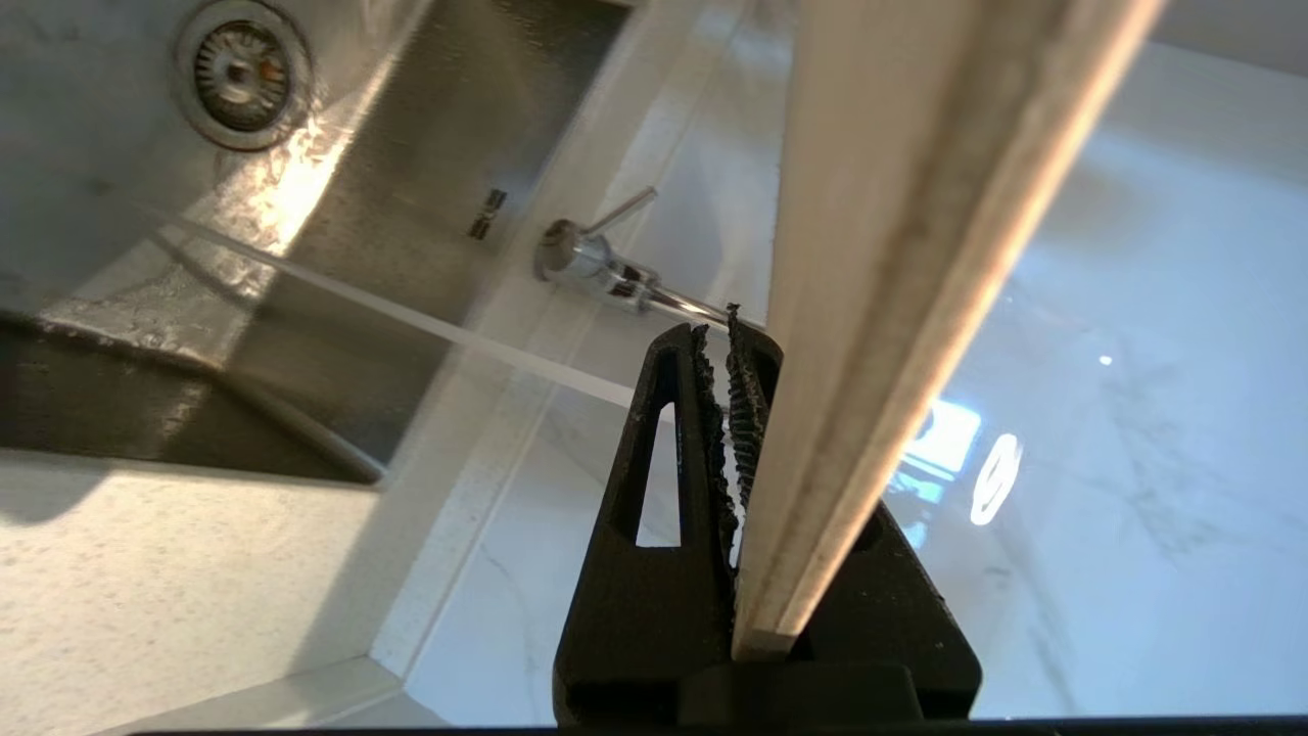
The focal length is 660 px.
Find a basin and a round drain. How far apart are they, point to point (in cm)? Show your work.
Basin: at (184, 359), depth ≈ 55.9 cm
Round drain: at (242, 57), depth ≈ 50.6 cm
Difference in the image plane ≈ 24.7 cm
Depth difference = 55.9 - 50.6 = 5.3 cm
Total distance = √(difference in the image plane² + depth difference²) = √(24.7² + 5.3²) = 25.3 cm
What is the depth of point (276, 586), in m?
0.465
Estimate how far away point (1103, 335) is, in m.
0.608
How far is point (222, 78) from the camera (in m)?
0.497
